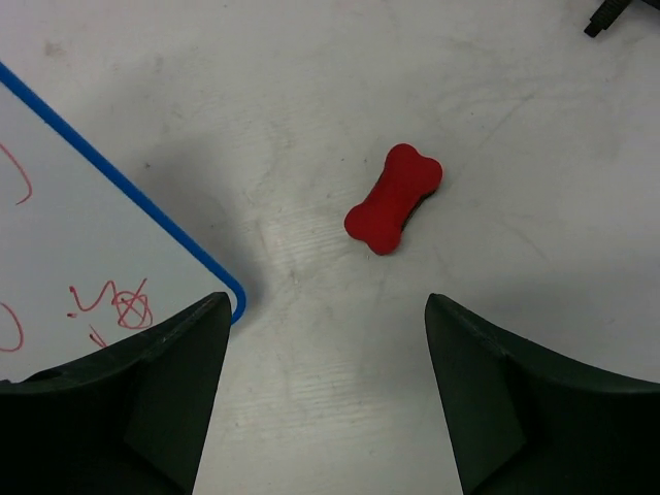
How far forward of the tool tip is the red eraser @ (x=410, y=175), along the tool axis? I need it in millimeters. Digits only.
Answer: 124
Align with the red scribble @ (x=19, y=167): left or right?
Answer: left
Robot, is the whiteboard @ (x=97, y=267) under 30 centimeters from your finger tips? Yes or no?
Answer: yes
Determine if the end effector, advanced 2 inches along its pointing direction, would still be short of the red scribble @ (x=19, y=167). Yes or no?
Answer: yes
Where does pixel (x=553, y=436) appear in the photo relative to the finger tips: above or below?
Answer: below
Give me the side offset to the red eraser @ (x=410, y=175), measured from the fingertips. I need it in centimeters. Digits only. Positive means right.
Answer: 5.7
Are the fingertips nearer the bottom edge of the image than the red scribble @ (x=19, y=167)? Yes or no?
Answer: yes
